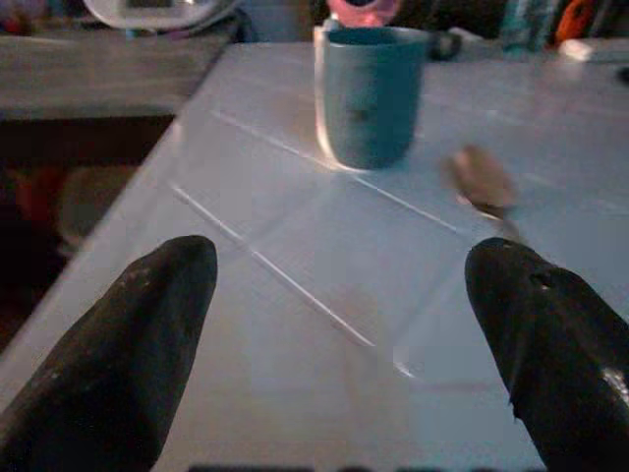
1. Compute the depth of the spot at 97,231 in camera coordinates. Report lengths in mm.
276
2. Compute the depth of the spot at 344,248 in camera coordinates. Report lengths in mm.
255
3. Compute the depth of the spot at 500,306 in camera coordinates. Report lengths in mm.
83
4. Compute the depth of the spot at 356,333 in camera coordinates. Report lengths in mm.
199
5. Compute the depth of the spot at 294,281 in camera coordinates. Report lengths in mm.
231
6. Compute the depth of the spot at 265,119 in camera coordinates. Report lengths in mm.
440
